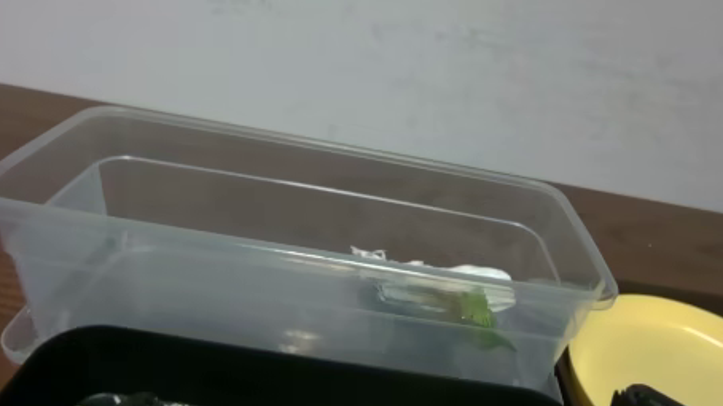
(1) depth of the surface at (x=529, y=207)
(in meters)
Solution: 0.347 m.
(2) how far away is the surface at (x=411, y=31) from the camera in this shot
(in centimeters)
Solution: 54.5 cm.
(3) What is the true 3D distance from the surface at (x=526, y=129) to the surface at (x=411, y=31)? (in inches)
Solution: 6.7 in.
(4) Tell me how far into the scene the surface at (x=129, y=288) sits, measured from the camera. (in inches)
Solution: 10.1 in.
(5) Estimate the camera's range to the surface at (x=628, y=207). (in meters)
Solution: 0.582 m.
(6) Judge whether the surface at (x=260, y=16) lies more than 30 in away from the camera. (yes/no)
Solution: No.
